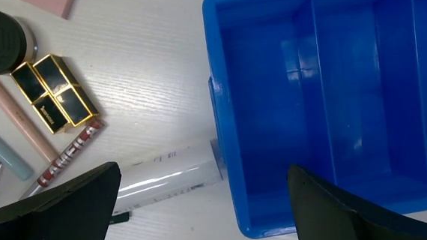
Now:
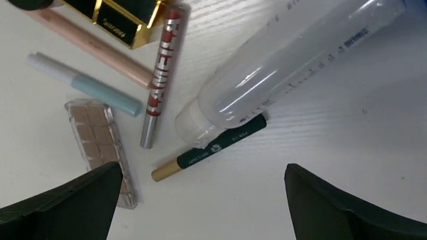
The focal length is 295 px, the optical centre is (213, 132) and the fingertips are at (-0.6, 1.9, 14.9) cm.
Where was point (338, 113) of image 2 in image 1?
[177, 225]
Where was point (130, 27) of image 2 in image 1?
[61, 120]
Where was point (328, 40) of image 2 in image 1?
[183, 182]
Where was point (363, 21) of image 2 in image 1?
[203, 180]
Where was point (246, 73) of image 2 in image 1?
[130, 183]
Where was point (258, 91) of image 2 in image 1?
[134, 197]
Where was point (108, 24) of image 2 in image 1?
[43, 110]
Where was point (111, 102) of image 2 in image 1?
[7, 162]
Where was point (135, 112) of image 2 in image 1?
[25, 177]
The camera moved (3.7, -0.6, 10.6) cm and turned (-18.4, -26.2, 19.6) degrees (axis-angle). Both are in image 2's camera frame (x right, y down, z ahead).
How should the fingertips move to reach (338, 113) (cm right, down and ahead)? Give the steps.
In image 1: (177, 225)
Lens distortion: small
Without the rotation = (177, 225) rotated by (18.4, 26.2, -19.6) degrees = (331, 113)
Parallax in x = 331 − 338 = -7 px, too small to triangulate
Estimated depth ≈ 21.4 cm
Right of the camera = (x − centre x) × depth / focal length = (338 − 213) × 21.4 / 295 = 9.1 cm
Down from the camera = (y − centre y) × depth / focal length = (113 − 132) × 21.4 / 295 = -1.4 cm
From the fingertips = (right, down, depth) − fingertips = (9.1, -1.4, 21.4) − (-0.6, 1.9, 14.9) = (9.7, -3.3, 6.5) cm
Between the fingers? no
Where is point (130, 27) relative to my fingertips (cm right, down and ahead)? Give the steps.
In image 1: (61, 120)
Lens distortion: small
Without the rotation = (61, 120) rotated by (18.4, 26.2, -19.6) degrees = (192, 55)
Parallax in x = 192 − 130 = 62 px
Pixels from centre = 192 − 213 = -21 px
Depth = (focal length × move right − pixels from centre × move ahead) / parallax = (295 × 3.7 − (-21) × 10.6) / 62 = (1091.5 − (-222.6)) / 62 = 1314.1 / 62 = 21.2 cm
Right of the camera = (x − centre x) × depth / focal length = (130 − 213) × 21.2 / 295 = -6.0 cm
Down from the camera = (y − centre y) × depth / focal length = (27 − 132) × 21.2 / 295 = -7.5 cm
From the fingertips = (right, down, depth) − fingertips = (-6.0, -7.5, 21.2) − (-0.6, 1.9, 14.9) = (-5.4, -9.4, 6.3) cm
Between the fingers? no
